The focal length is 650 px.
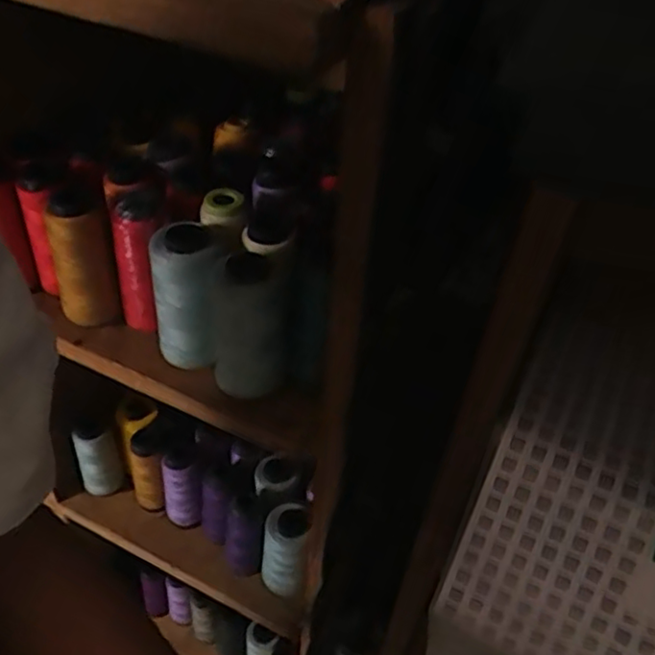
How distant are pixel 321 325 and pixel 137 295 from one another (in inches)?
6.44

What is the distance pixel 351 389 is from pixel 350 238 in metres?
0.117

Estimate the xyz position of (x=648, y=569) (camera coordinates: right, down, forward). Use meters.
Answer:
(0.174, 0.131, 0.351)

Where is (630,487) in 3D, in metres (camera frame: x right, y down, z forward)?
(0.167, 0.088, 0.359)

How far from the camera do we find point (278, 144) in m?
0.545

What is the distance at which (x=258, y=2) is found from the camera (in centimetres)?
28.4

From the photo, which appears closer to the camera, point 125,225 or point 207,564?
point 125,225

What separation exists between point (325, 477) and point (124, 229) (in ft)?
0.801

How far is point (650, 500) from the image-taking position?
35.5 cm

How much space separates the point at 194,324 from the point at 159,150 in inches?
6.33

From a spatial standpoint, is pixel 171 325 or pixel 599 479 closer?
pixel 599 479

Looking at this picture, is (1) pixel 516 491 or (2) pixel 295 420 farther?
(2) pixel 295 420

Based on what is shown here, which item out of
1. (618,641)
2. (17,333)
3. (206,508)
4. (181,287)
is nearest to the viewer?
(17,333)

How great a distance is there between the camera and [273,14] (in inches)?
11.06

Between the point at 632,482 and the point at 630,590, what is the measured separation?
0.192ft

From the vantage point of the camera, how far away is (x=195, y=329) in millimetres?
465

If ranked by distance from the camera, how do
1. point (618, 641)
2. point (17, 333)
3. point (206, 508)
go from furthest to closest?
point (206, 508), point (618, 641), point (17, 333)

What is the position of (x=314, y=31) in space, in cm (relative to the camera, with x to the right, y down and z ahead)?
(-0.6, -12.4, 27.3)

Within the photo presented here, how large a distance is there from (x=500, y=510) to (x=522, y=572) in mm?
38

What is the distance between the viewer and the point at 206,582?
2.344 ft

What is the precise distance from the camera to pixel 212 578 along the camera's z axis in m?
0.714

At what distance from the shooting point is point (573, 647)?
0.370 meters

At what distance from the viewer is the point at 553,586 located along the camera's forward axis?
14.62 inches
